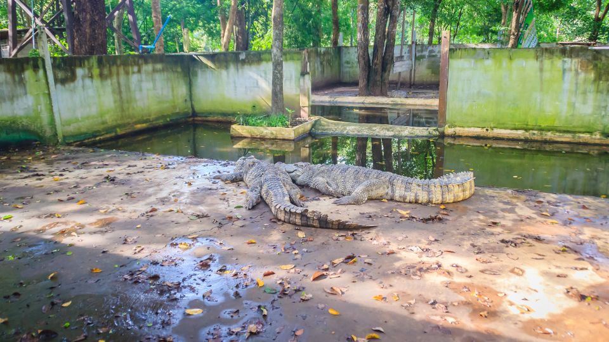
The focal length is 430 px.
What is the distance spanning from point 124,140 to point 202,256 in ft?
26.0

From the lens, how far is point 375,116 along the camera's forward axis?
45.3ft

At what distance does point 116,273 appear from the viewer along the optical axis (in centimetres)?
404

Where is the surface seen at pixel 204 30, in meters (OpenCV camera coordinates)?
(-5.86, -8.24, 25.25)

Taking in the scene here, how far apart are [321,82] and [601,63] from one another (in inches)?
466

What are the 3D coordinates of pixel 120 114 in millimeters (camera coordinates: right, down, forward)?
(-4986, -1536, 11648)

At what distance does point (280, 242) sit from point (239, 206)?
51.6 inches

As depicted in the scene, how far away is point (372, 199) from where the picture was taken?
604cm

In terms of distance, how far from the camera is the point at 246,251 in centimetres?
447

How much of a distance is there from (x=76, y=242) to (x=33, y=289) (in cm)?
96

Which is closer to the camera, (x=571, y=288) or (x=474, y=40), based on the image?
(x=571, y=288)

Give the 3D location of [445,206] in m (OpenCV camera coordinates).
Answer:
(1.88, 0.48, 5.75)

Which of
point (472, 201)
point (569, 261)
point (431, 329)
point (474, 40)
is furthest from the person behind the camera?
point (474, 40)

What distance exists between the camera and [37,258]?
170 inches

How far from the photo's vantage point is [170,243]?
467 centimetres

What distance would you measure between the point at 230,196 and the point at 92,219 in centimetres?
182

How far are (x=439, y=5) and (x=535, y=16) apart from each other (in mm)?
4312

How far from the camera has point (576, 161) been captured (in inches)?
333

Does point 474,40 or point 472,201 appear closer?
point 472,201

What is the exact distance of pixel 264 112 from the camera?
43.1 feet

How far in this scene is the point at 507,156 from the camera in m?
8.91

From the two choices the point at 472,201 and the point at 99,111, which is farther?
the point at 99,111

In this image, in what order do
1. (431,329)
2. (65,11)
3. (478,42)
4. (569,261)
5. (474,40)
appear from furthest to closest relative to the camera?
(474,40)
(478,42)
(65,11)
(569,261)
(431,329)
